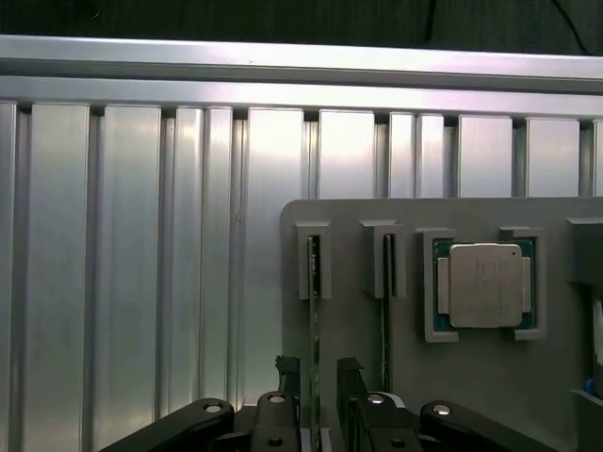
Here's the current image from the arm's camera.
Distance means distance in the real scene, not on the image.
The distance separating pixel (269,259) and pixel (531,43) is roughly 128cm.
Comparing how far pixel (531,43) and pixel (269,259) are from the camera, the nearer is pixel (269,259).
Pixel (423,128) lies at a distance from pixel (399,392) of about 15cm.
Of pixel (311,314) and pixel (423,128), the shallower in depth is pixel (311,314).
The direct distance between pixel (159,368) and pixel (311,314) works out to 9cm.
As far as I can tell, pixel (159,368) is 20cm from the camera.
